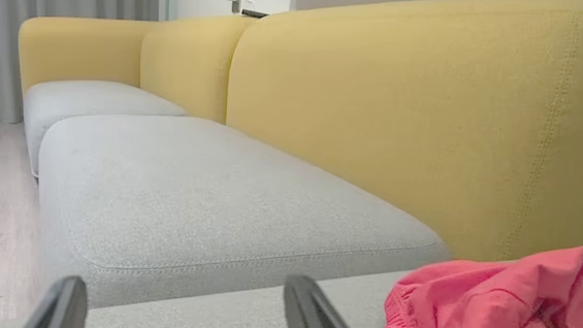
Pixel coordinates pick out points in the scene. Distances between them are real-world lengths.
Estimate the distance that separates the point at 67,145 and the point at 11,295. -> Between the point at 67,145 and the point at 11,295, the distance is 0.380 m.
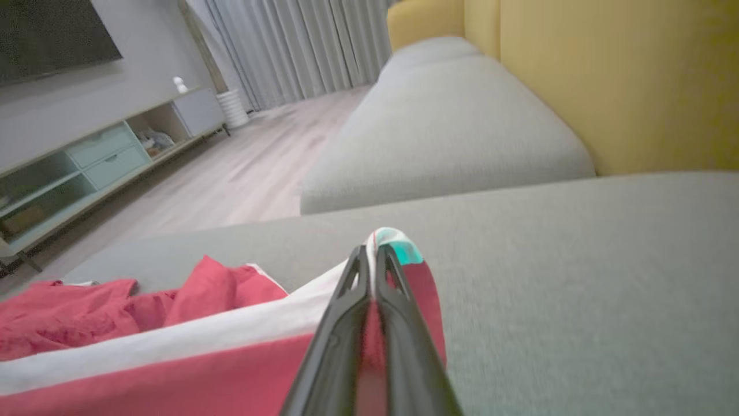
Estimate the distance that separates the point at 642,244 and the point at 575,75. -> Between the point at 642,244 and the point at 575,75, the distance is 0.528 m.
